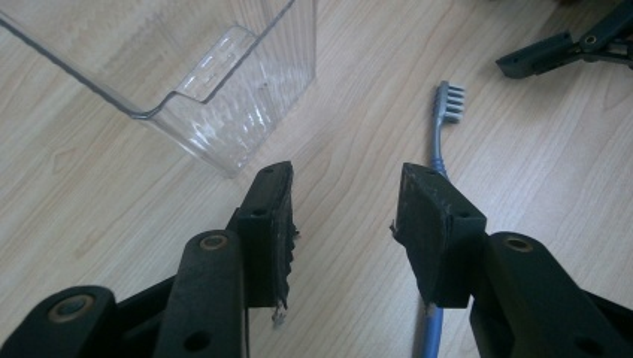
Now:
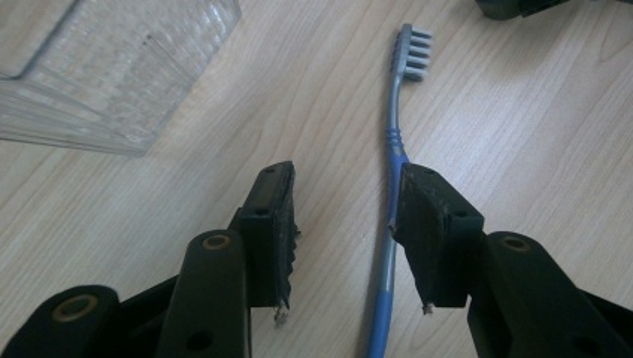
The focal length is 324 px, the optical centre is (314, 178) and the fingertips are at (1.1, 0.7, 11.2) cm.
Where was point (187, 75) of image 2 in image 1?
[272, 117]
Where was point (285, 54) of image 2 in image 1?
[349, 103]
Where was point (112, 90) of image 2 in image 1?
[215, 126]
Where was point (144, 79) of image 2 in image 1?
[239, 119]
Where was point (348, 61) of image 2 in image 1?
[398, 109]
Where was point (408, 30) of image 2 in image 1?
[445, 85]
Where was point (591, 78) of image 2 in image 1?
[600, 122]
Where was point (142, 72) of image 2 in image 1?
[237, 114]
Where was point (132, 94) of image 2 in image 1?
[230, 129]
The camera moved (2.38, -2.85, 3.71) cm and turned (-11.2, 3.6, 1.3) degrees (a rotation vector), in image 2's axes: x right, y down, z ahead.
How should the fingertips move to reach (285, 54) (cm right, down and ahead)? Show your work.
Same point in image 1: (349, 103)
Lens distortion: small
Corrected for the turn = (349, 103) rotated by (11.2, -3.6, -1.3) degrees = (328, 32)
Shift in x = 328 - 285 = 43 px
Pixels from centre = 328 - 314 = 14 px
Depth = (focal length · move right - pixels from centre · move ahead) / shift = (324 · 2.38 - 14 · 3.71) / 43 = (771.12 - 51.94) / 43 = 719.18 / 43 = 16.7 cm
Right of the camera = (x - centre x) · depth / focal length = (285 - 314) · 16.7 / 324 = -1.5 cm
Down from the camera = (y - centre y) · depth / focal length = (54 - 178) · 16.7 / 324 = -6.4 cm
Offset = (right, down, depth) - fingertips = (-1.5, -6.4, 16.7) - (1.1, 0.7, 11.2) = (-2.6, -7.1, 5.5) cm
Between the fingers? no
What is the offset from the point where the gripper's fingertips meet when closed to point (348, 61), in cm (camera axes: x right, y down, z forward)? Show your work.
Same point in image 1: (398, 109)
Lens distortion: small
Corrected for the turn = (398, 109) rotated by (11.2, -3.6, -1.3) degrees = (379, 39)
Shift in x = 379 - 348 = 31 px
Pixels from centre = 379 - 314 = 65 px
Depth = (focal length · move right - pixels from centre · move ahead) / shift = (324 · 2.38 - 65 · 3.71) / 31 = (771.12 - 241.15) / 31 = 529.97 / 31 = 17.1 cm
Right of the camera = (x - centre x) · depth / focal length = (348 - 314) · 17.1 / 324 = 1.8 cm
Down from the camera = (y - centre y) · depth / focal length = (61 - 178) · 17.1 / 324 = -6.2 cm
Offset = (right, down, depth) - fingertips = (1.8, -6.2, 17.1) - (1.1, 0.7, 11.2) = (0.7, -6.9, 5.9) cm
Between the fingers? no
